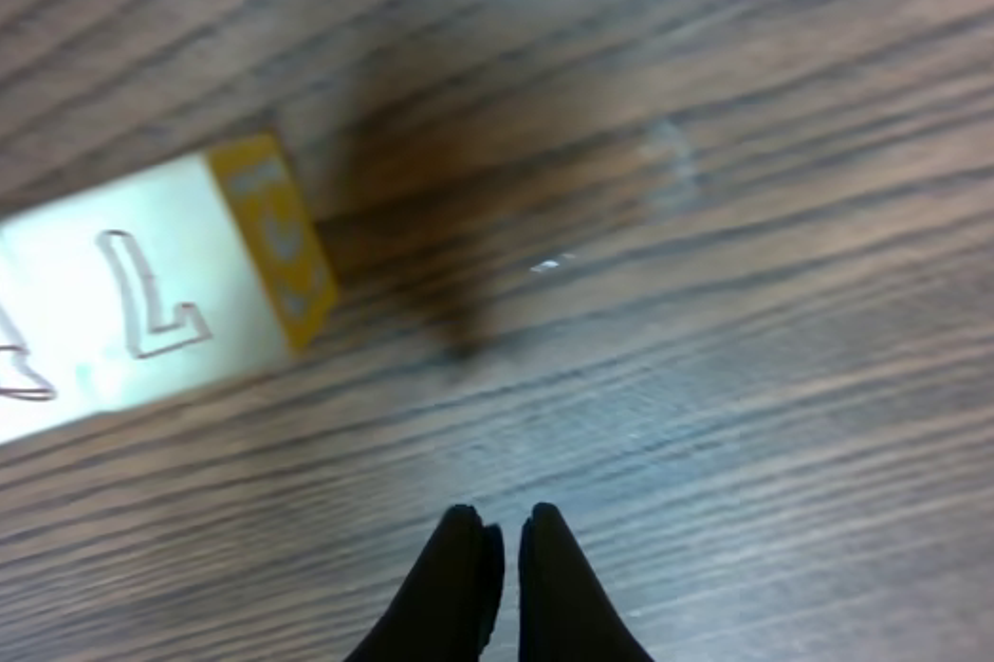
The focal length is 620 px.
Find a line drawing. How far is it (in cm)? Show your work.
Location: (147, 327)
Endpoints: (139, 246), (171, 349)
Size in pixels = √((171 − 139)² + (349 − 246)²) = 108 px
Physical size ≈ 1.4 cm
Distance from the camera = focal length × physical size ÷ size in pixels = 620 × 1.4 ÷ 108 = 8.0 cm
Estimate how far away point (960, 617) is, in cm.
14.6
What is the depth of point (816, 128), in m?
0.103
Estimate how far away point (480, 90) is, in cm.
10.0
